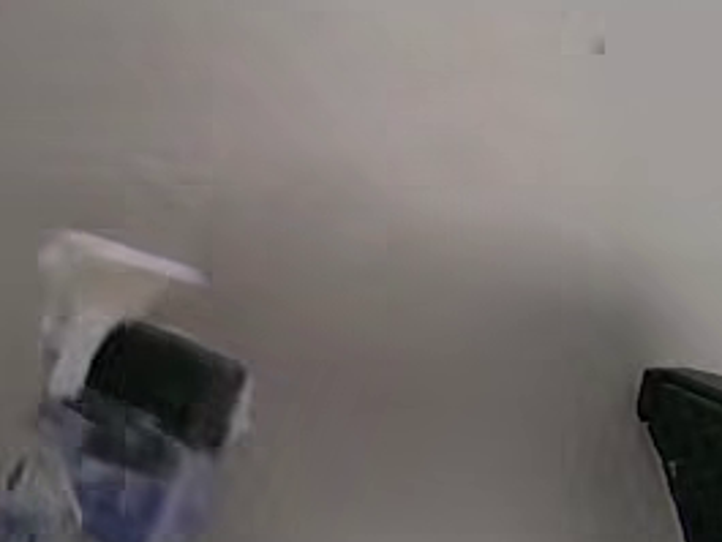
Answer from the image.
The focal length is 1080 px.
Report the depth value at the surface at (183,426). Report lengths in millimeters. It's 98 mm away.
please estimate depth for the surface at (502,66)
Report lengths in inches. Around 4.7 in.
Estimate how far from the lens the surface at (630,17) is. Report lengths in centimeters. Approximately 12.1 cm.
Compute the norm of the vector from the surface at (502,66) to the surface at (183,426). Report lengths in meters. 0.053 m
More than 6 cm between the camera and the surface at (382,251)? yep
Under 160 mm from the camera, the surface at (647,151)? yep
